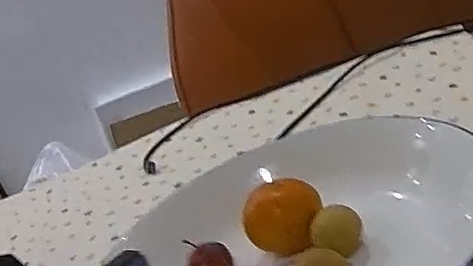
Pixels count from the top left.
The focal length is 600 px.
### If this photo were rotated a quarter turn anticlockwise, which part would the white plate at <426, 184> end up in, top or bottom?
top

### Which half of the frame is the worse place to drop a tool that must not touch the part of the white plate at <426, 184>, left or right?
right

